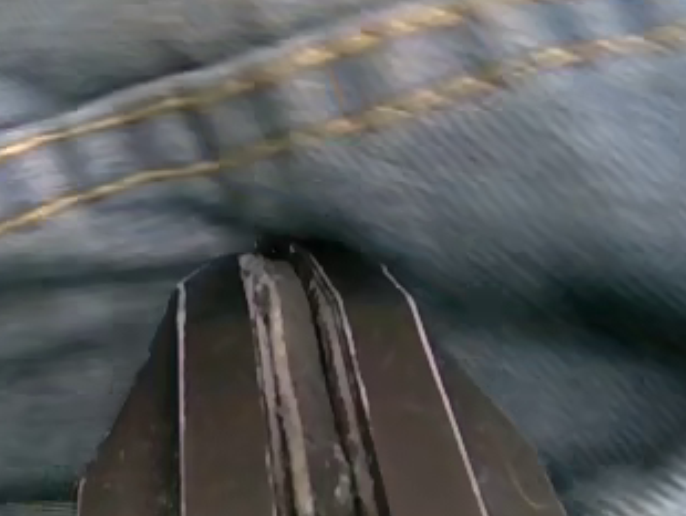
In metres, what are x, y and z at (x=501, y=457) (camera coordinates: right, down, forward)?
(0.011, 0.014, 0.066)

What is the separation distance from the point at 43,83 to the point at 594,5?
2.23 inches

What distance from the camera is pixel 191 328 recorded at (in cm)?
7.5

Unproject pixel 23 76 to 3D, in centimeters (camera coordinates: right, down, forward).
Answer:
(-3.5, -2.0, 8.9)

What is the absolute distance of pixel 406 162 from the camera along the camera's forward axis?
3.32 inches

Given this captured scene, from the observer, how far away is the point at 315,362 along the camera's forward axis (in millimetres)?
74

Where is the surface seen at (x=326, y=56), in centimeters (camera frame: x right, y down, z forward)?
(-0.2, -2.0, 8.5)

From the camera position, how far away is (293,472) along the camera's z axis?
0.06 metres

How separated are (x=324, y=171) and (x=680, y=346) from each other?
4.0 centimetres

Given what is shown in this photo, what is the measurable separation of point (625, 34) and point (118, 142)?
51 mm

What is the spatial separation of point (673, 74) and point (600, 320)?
0.03 meters

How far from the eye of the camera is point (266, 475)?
62mm

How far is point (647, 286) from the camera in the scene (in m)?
0.09

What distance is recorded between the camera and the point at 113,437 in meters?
0.07

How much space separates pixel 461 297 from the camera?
9.0 cm

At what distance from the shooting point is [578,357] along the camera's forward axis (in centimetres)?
9.4

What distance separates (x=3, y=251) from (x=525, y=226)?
0.173 feet

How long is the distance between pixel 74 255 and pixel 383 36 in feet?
0.13
